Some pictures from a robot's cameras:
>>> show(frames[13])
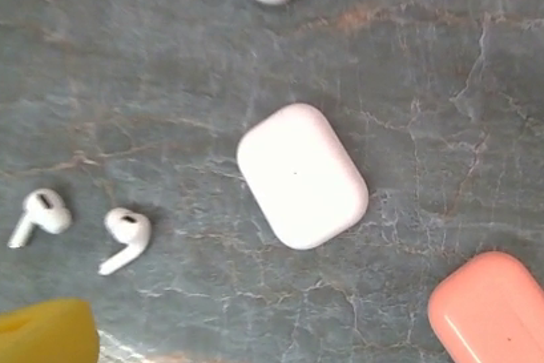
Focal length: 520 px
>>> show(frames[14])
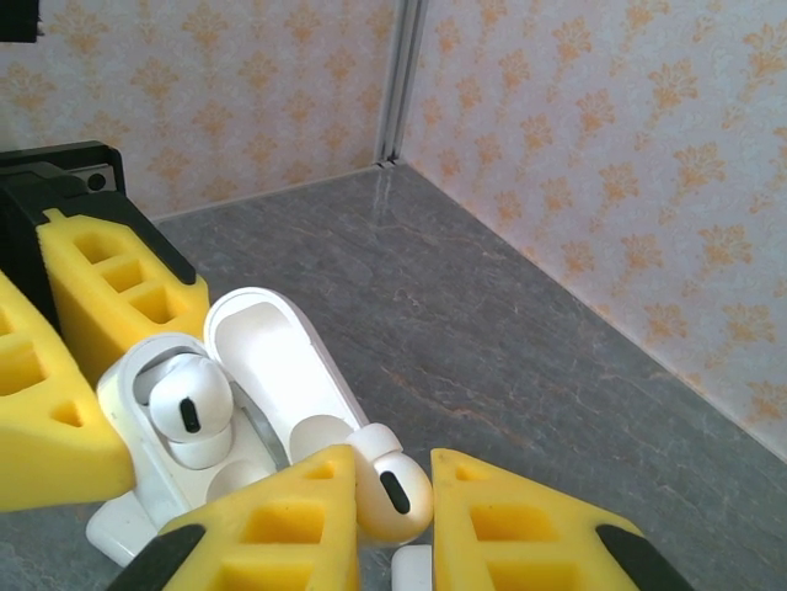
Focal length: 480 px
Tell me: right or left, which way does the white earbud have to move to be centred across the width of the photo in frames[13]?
right
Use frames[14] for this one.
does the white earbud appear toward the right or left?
left
